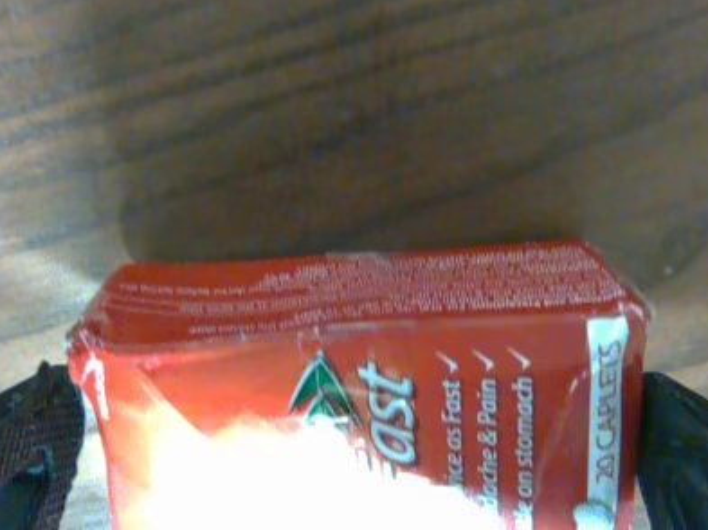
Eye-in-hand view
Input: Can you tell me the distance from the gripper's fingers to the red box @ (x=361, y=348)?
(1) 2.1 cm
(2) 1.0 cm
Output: 1
